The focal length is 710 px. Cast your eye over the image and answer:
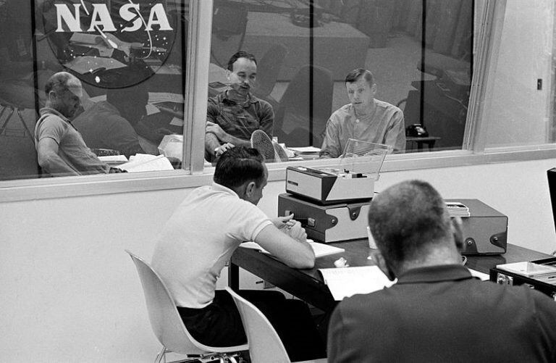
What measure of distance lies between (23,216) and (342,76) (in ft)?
7.37

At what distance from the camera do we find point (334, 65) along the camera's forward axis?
15.4 feet

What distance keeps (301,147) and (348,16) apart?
3.10 ft

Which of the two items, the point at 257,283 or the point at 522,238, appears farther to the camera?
the point at 522,238

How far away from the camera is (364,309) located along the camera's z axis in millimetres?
1538

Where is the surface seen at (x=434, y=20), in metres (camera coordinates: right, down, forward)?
(1.11, -1.15, 5.04)

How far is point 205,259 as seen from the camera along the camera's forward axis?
3006 millimetres

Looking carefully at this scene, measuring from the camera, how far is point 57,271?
145 inches

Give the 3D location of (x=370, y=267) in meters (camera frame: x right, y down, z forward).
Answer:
(0.39, 0.36, 2.95)

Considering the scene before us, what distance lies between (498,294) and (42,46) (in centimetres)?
293

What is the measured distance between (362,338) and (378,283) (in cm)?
121

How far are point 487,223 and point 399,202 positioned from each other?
166cm

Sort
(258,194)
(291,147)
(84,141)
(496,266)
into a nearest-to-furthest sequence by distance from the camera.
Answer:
(496,266), (258,194), (84,141), (291,147)

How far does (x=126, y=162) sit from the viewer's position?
399cm

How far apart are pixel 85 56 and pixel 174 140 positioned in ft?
2.24

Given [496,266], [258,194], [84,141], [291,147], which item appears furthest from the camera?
[291,147]

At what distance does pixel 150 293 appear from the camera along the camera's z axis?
2.95 metres

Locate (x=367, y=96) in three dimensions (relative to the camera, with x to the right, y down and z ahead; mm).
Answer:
(611, -583, 4820)

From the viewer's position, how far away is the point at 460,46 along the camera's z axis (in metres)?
5.11

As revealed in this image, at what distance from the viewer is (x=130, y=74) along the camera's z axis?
3.97 meters

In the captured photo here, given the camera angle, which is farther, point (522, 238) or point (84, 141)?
point (522, 238)

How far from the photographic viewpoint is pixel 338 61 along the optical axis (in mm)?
4695

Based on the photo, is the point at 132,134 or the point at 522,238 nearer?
the point at 132,134
